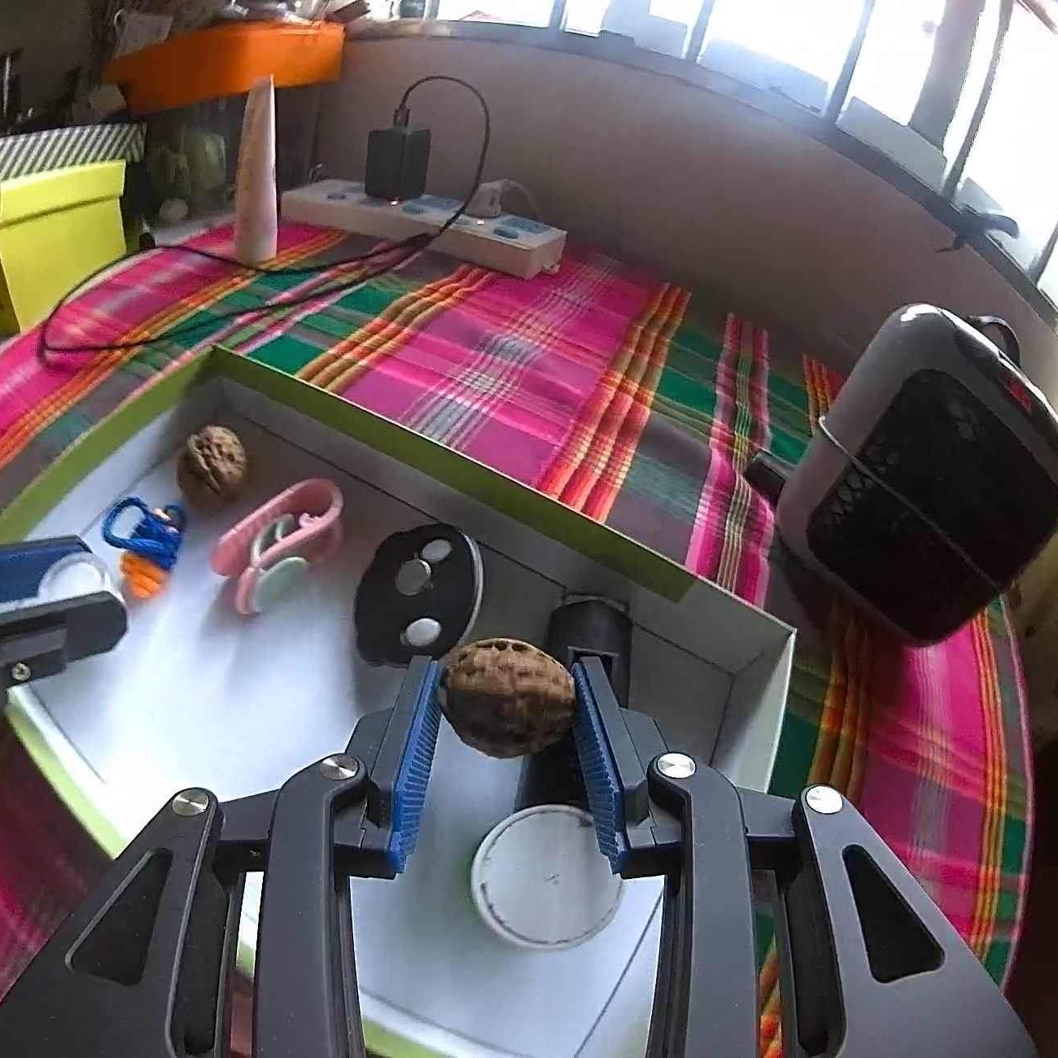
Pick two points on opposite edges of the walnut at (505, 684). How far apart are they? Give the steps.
Physical size ≈ 2.8 cm
Endpoints: (501, 638), (513, 758)
Size in the image = √((513 - 501)² + (758 - 638)²) = 121 px
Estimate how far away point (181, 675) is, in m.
0.13
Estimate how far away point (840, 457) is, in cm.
16.1
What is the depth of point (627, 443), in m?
0.23
